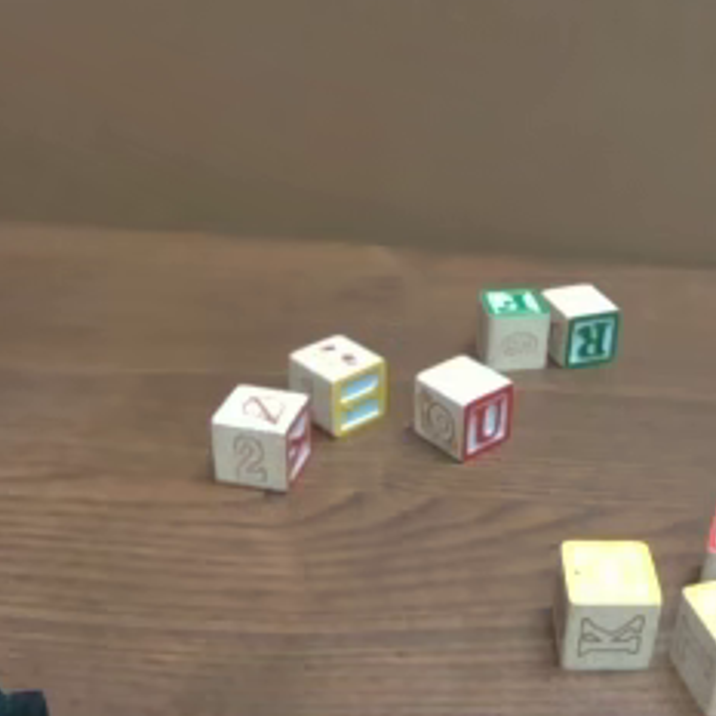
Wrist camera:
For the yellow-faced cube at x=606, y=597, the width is 3.2 cm.
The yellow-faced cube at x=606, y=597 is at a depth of 31.4 cm.
